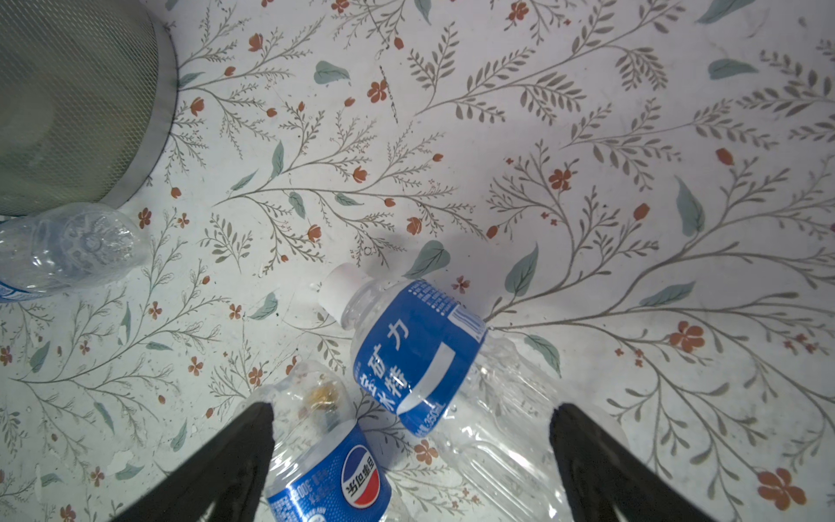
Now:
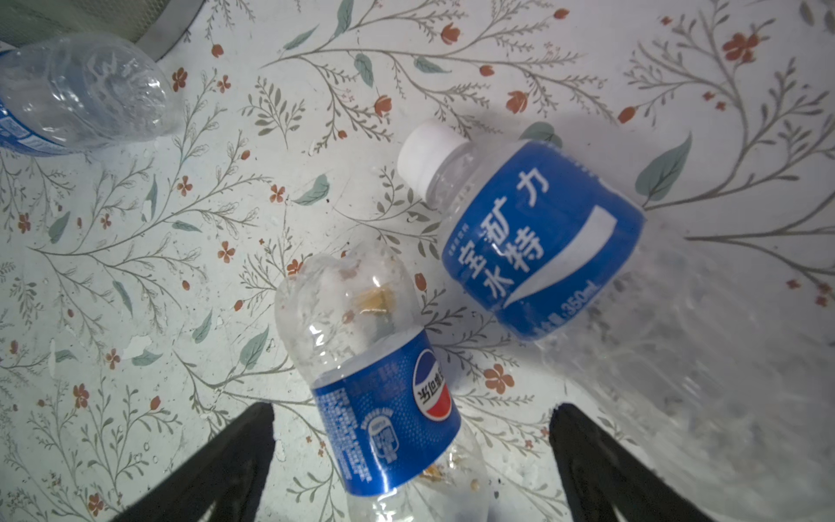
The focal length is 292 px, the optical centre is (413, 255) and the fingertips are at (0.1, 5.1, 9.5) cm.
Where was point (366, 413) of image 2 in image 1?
[305, 514]
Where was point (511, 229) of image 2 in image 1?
[386, 367]
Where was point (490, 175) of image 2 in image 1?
[372, 325]
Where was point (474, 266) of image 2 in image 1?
[370, 389]
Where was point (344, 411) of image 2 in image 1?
[288, 515]
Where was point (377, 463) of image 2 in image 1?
out of view
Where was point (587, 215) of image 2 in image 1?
[435, 351]
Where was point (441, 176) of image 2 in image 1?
[351, 308]
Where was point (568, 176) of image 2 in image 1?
[424, 321]
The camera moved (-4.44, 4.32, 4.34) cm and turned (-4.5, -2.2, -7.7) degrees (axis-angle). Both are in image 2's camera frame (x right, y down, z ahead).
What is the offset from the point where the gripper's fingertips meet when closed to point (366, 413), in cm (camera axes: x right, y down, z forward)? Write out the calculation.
Same point in image 1: (305, 514)
Lens distortion: small
With the camera's turn undone = (305, 514) rotated by (4.5, 2.2, 7.7) degrees = (294, 458)
Shift in x = 294 - 366 = -72 px
Pixels from centre = 294 - 413 = -119 px
Depth = (focal length * move right - pixels from centre * move ahead) / shift = (292 * (-4.44) - (-119) * 4.34) / (-72) = (-1296.48 - (-516.46)) / (-72) = -780.02 / (-72) = 10.8 cm
Right of the camera ≈ -1.8 cm
Down from the camera ≈ 5.4 cm
From the fingertips = (right, down, depth) - fingertips = (-1.8, 5.4, 10.8) - (0.1, 5.1, 9.5) = (-1.9, 0.3, 1.3) cm
Between the fingers? maybe
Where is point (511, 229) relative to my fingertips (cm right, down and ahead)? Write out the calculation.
Same point in image 1: (386, 367)
Lens distortion: small
With the camera's turn undone = (386, 367) rotated by (4.5, 2.2, 7.7) degrees = (385, 337)
Shift in x = 385 - 511 = -126 px
Pixels from centre = 385 - 413 = -28 px
Depth = (focal length * move right - pixels from centre * move ahead) / shift = (292 * (-4.44) - (-28) * 4.34) / (-126) = (-1296.48 - (-121.52)) / (-126) = -1174.96 / (-126) = 9.3 cm
Right of the camera = (x - centre x) * depth / focal length = (511 - 413) * 9.3 / 292 = 3.1 cm
Down from the camera = (y - centre y) * depth / focal length = (229 - 255) * 9.3 / 292 = -0.8 cm
From the fingertips = (right, down, depth) - fingertips = (3.1, -0.8, 9.3) - (0.1, 5.1, 9.5) = (3.0, -5.9, -0.2) cm
Between the fingers? no
